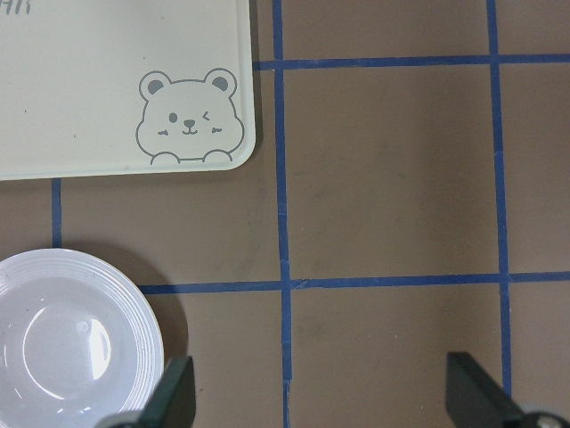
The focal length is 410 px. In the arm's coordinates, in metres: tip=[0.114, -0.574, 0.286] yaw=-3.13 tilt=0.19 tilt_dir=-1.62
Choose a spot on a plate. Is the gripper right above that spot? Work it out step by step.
Plate: at (82, 356)
Where the gripper would land: (297, 288)
Gap right in the picture ≈ -0.232 m
Gap up in the picture ≈ -0.066 m
Picture right, in the arm's axes = (cos(yaw), sin(yaw)) = (cos(-3.13), sin(-3.13)) = (-1.000, -0.012)
Picture up, in the arm's axes = (-sin(yaw), cos(yaw)) = (0.012, -1.000)
Move = gap right × picture right + gap up × picture up = -0.232 × (-1.000, -0.012) + (-0.066) × (0.012, -1.000) = (0.231, 0.069) m
Goal = tip + move = (0.114, -0.574) + (0.231, 0.069) = (0.345, -0.505) m
Length of the move = √(0.231² + 0.069²) = 0.241 m
Lined up (within 0.02 m)? 0.241 ≥ 0.02, so no
